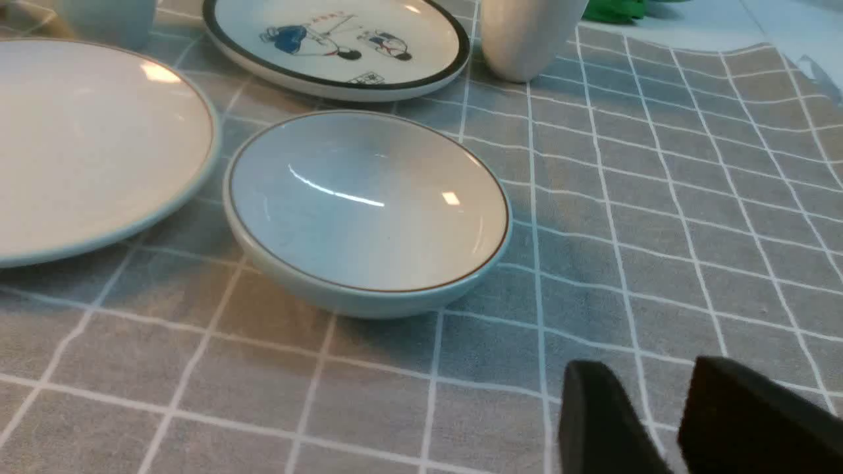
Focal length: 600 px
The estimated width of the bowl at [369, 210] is 127 mm.
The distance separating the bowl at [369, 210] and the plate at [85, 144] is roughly 147 mm.
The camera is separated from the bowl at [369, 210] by 315 mm.
